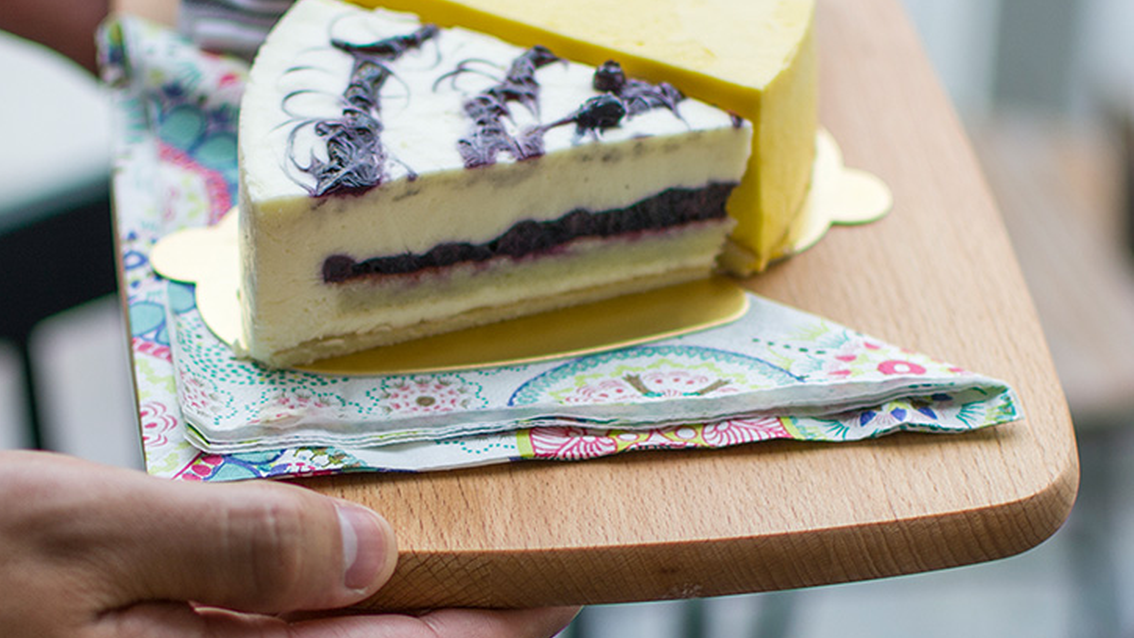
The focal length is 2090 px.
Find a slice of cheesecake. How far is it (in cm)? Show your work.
Location: (459, 184)
Edge pixels: (243, 188), (741, 174)
Size in the image = √((741 - 243)² + (188 - 174)²) = 498 px
Real size ≈ 11.2 cm
Depth = focal length · real size / size in the image = 2090 · 11.2 / 498 = 47.0 cm
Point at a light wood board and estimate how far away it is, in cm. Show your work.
Location: (783, 486)
Edge pixels: (525, 604), (979, 173)
Size in the image = √((979 - 525)² + (604 - 173)²) = 626 px
Real size ≈ 12.7 cm
Depth = focal length · real size / size in the image = 2090 · 12.7 / 626 = 42.4 cm
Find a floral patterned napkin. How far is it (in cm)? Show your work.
Location: (465, 403)
Edge pixels: (127, 265), (1017, 416)
Size in the image = √((1017 - 127)² + (416 - 265)²) = 903 px
Real size ≈ 19.0 cm
Depth = focal length · real size / size in the image = 2090 · 19.0 / 903 = 44.0 cm
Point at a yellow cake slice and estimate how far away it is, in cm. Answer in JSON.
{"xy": [653, 35], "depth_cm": 50.1}
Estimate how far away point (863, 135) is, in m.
0.53
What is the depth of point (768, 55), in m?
0.49
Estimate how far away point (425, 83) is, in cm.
48.2
